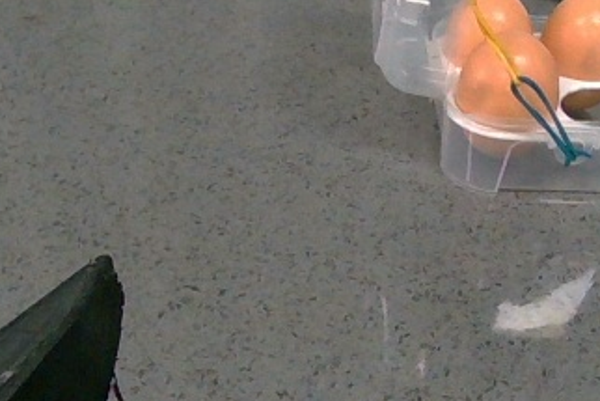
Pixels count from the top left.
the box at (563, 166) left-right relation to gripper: right
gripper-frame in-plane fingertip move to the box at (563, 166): right 3 inches and down 4 inches
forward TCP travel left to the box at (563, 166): 7 inches
